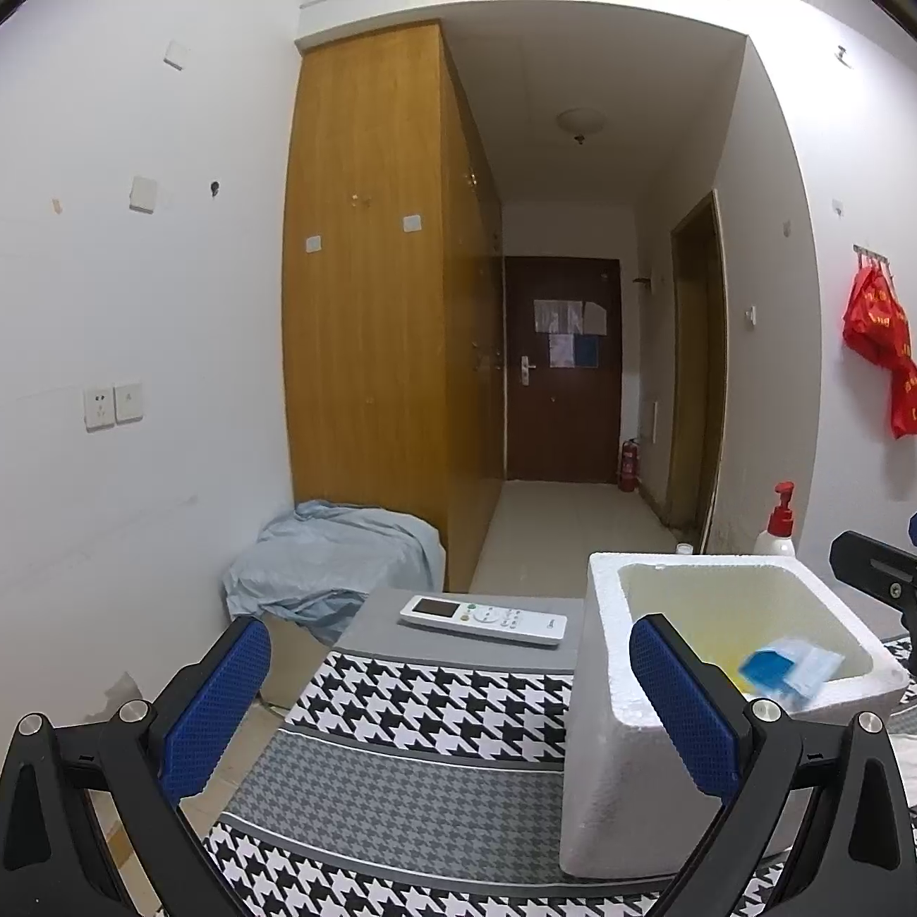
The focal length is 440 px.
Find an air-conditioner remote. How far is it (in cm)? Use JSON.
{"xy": [482, 621], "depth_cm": 47.1}
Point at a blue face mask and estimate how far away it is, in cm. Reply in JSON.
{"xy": [788, 666], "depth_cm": 14.9}
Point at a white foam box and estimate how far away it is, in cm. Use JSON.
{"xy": [615, 761], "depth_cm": 14.6}
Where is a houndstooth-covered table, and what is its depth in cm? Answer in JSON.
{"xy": [417, 712], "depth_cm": 35.6}
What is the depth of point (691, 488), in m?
2.526
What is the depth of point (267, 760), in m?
0.285
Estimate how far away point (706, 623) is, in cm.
27.6
